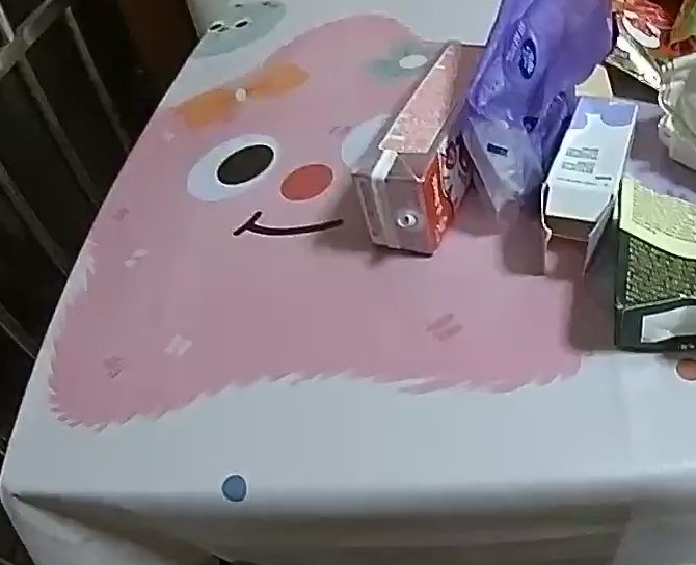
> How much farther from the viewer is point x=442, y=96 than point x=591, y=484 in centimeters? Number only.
10.6
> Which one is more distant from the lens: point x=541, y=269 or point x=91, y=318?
point x=91, y=318
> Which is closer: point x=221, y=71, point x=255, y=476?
point x=255, y=476
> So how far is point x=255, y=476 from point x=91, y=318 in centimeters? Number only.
16.9
